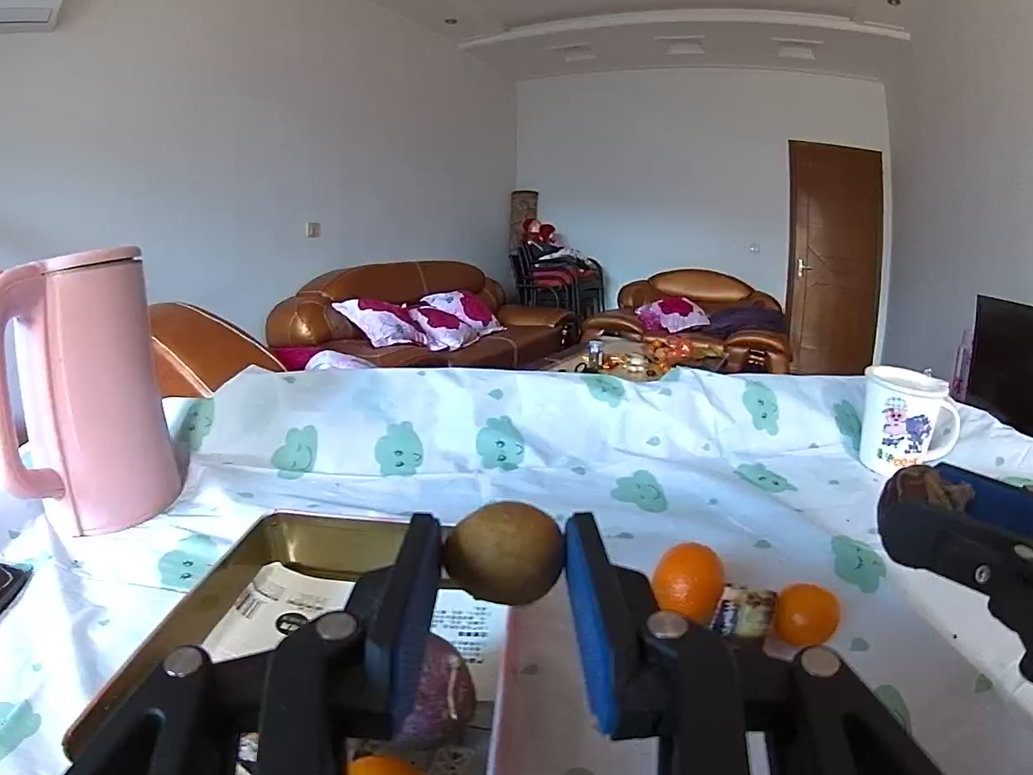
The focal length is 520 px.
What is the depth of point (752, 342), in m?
3.26
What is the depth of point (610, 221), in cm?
445.2
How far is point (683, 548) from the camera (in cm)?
25.2
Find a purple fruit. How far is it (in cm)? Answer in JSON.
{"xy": [437, 690], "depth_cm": 16.1}
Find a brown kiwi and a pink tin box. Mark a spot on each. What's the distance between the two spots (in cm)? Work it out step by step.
Brown kiwi: at (505, 551), depth: about 11.2 cm
Pink tin box: at (496, 749), depth: about 13.5 cm
Gap across the image: about 7.6 cm
Depth gap = 13.5 - 11.2 = 2.3 cm
Distance = sqrt(gap across the image^2 + depth gap^2) = sqrt(7.6^2 + 2.3^2) = 7.9 cm
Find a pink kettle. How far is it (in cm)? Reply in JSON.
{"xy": [97, 387], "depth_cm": 29.8}
